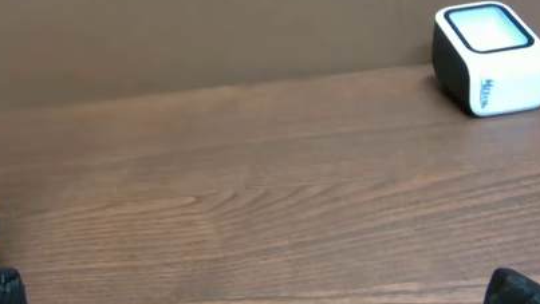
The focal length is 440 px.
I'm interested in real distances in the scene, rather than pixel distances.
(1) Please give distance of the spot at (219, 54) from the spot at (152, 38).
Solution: Around 9.6 cm.
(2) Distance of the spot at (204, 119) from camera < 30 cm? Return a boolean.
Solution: False
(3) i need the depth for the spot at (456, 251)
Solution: Around 32.2 cm.
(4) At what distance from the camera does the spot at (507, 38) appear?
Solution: Around 47.2 cm.
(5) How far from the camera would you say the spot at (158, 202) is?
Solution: Around 40.4 cm.
